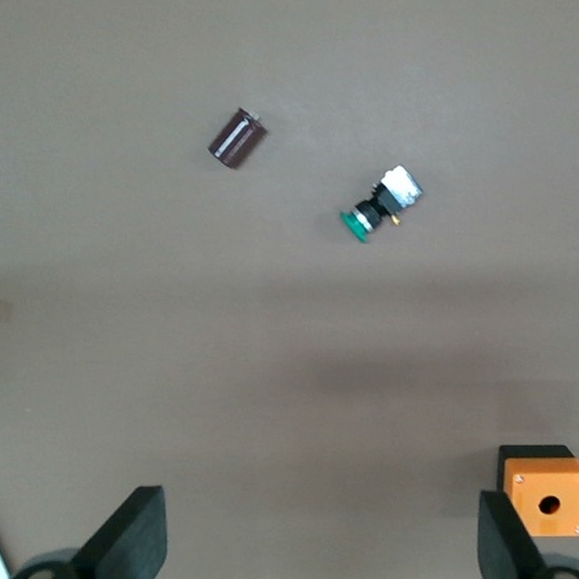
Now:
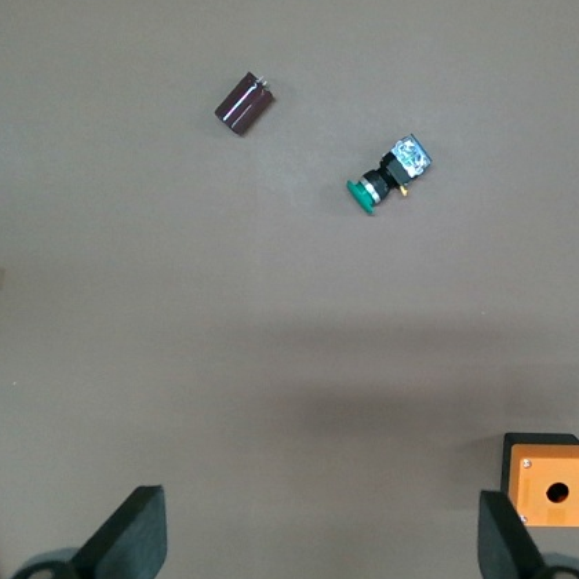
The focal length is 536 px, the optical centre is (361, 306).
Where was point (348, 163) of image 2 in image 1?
[340, 192]
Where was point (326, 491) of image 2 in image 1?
[329, 504]
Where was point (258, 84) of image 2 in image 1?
[249, 120]
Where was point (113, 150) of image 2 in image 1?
[111, 186]
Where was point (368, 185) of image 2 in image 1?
[360, 216]
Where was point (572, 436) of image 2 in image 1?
[565, 447]
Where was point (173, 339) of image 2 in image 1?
[177, 366]
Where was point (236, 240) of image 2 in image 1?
[234, 270]
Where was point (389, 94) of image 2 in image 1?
[379, 124]
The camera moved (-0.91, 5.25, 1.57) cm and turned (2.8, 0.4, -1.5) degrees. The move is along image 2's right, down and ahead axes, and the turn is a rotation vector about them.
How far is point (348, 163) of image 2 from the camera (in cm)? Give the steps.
Same point in image 1: (340, 192)
Lens distortion: small
Corrected for the turn = (340, 192) rotated by (-2.8, -0.4, 1.5) degrees = (339, 219)
Disparity in y = 219 − 163 = 56 px
Pixels from centre = 219 − 306 = -87 px
Depth = (focal length × move down − pixels from centre × move ahead) / disparity = (536 × 5.25 − (-87) × 1.57) / 56 = (2814 − (-136.59)) / 56 = 2950.59 / 56 = 52.7 cm
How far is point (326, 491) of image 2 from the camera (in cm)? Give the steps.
Same point in image 1: (329, 504)
Lens distortion: small
Corrected for the turn = (329, 504) rotated by (-2.8, -0.4, 1.5) degrees = (319, 533)
Disparity in y = 533 − 491 = 42 px
Pixels from centre = 533 − 306 = 227 px
Depth = (focal length × move down − pixels from centre × move ahead) / disparity = (536 × 5.25 − 227 × 1.57) / 42 = (2814 − 356.39) / 42 = 2457.61 / 42 = 58.5 cm
